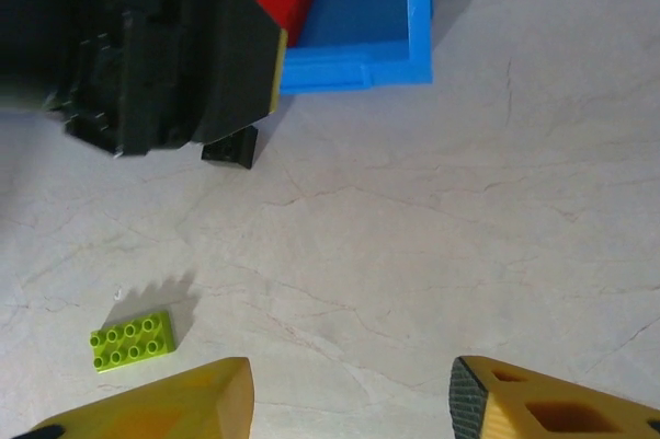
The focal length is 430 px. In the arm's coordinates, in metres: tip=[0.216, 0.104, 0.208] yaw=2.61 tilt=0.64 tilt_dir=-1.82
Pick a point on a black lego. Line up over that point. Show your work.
Black lego: pixel (232, 149)
Spot straight below the gripper: (412, 315)
Gap right in the picture: about -0.120 m
Gap up in the picture: about 0.116 m
Picture right, in the arm's axes = (cos(yaw), sin(yaw)) = (cos(2.61), sin(2.61)) = (-0.862, 0.507)
Picture up, in the arm's axes = (-sin(yaw), cos(yaw)) = (-0.507, -0.862)
Move = gap right * picture right + gap up * picture up = -0.120 * (-0.862, 0.507) + 0.116 * (-0.507, -0.862) = (0.045, -0.161) m
Target = tip + move = (0.216, 0.104) + (0.045, -0.161) = (0.261, -0.057) m
Distance to move = sqrt(0.045^2 + (-0.161)^2) = 0.167 m
Lined up to begin with (within 0.02 m)? 0.167 >= 0.02, so no
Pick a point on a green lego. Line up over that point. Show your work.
Green lego: pixel (133, 339)
Spot straight below the gripper: (412, 315)
Gap right in the picture: about -0.207 m
Gap up in the picture: about -0.019 m
Picture right, in the arm's axes = (cos(yaw), sin(yaw)) = (cos(2.61), sin(2.61)) = (-0.862, 0.507)
Picture up, in the arm's axes = (-sin(yaw), cos(yaw)) = (-0.507, -0.862)
Move = gap right * picture right + gap up * picture up = -0.207 * (-0.862, 0.507) + (-0.019) * (-0.507, -0.862) = (0.188, -0.089) m
Target = tip + move = (0.216, 0.104) + (0.188, -0.089) = (0.404, 0.015) m
Distance to move = sqrt(0.188^2 + (-0.089)^2) = 0.208 m
Lined up to begin with (within 0.02 m)? 0.208 >= 0.02, so no
